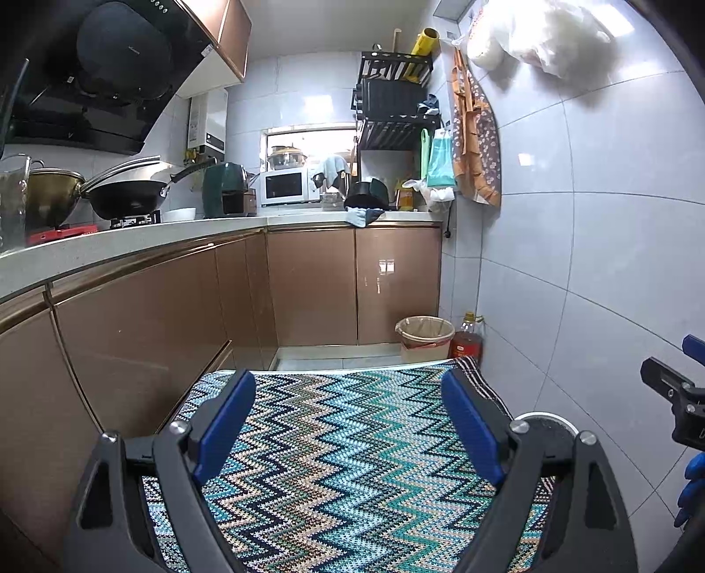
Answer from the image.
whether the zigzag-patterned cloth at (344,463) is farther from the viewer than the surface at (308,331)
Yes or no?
No
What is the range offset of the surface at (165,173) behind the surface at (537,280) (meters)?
Around 0.344m
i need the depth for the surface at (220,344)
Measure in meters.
Around 0.750m
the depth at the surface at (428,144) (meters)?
Around 1.123m
